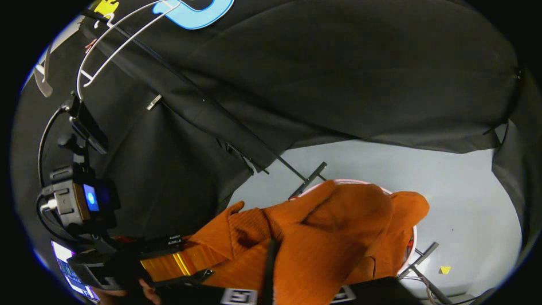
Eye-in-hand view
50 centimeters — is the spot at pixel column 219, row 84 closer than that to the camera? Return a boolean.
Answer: False
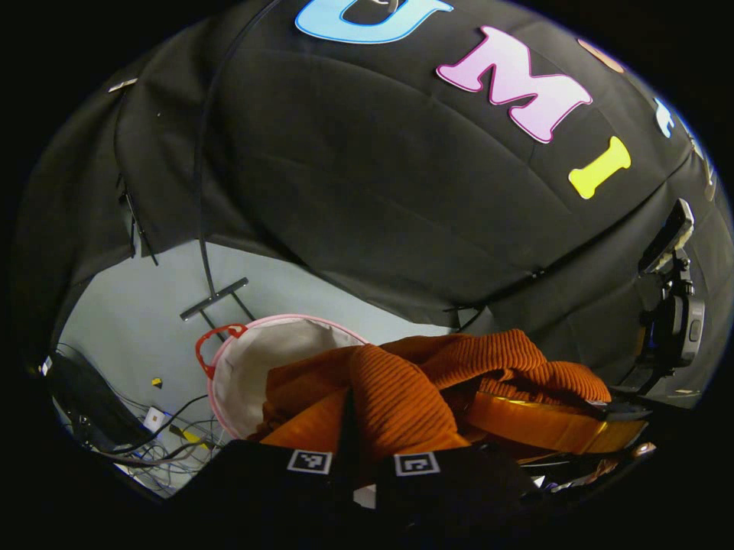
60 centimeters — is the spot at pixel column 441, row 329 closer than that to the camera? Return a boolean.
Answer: False
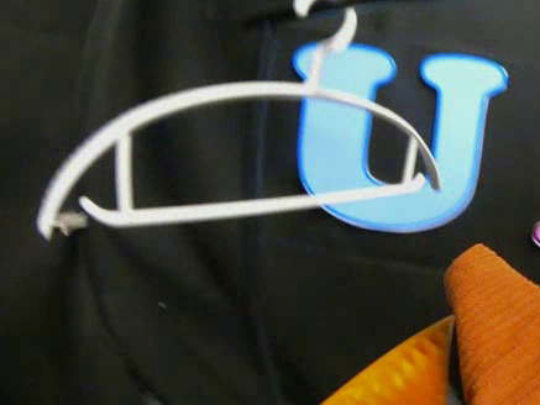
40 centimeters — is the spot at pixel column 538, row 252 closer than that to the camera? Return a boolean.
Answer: False
